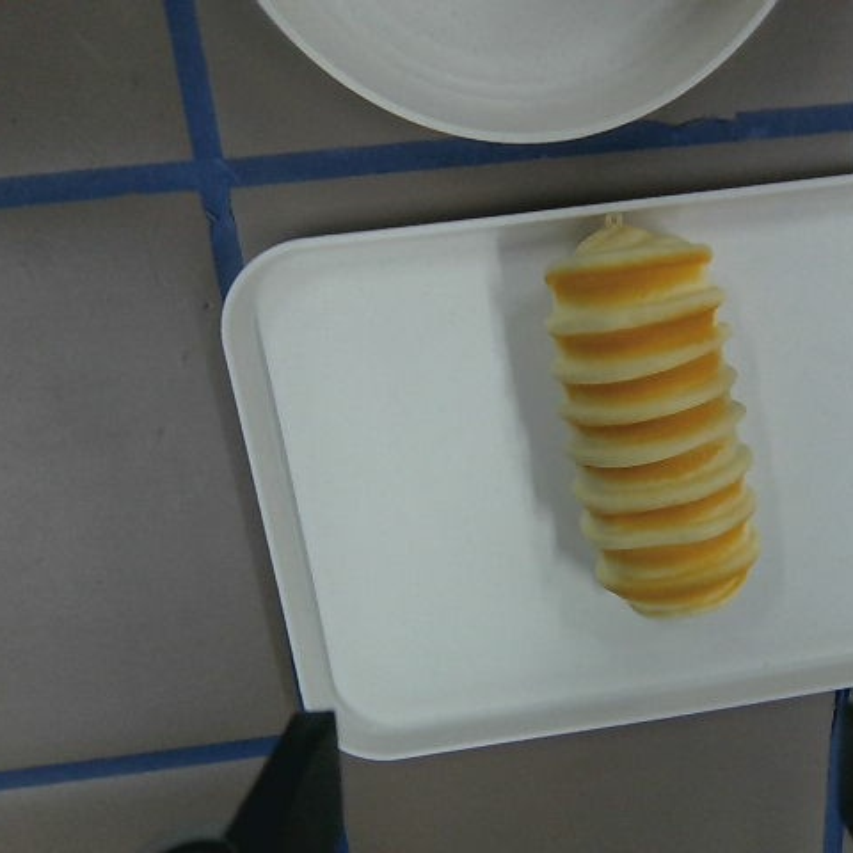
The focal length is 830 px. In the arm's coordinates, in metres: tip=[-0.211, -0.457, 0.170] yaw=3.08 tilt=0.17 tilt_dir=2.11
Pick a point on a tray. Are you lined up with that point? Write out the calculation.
Tray: at (450, 617)
Going straight down, the gripper lands at: (508, 461)
Error right in the image ≈ -0.026 m
Error up in the image ≈ -0.069 m
Image right, in the arm's axes = (cos(yaw), sin(yaw)) = (cos(3.08), sin(3.08)) = (-0.998, 0.062)
Image up, in the arm's axes = (-sin(yaw), cos(yaw)) = (-0.062, -0.998)
Move = error right × image right + error up × image up = -0.026 × (-0.998, 0.062) + (-0.069) × (-0.062, -0.998) = (0.030, 0.067) m
Goal = tip + move = (-0.211, -0.457) + (0.030, 0.067) = (-0.181, -0.390) m
Length of the move = √(0.030² + 0.067²) = 0.073 m
Lined up (within 0.02 m)? 0.073 ≥ 0.02, so no
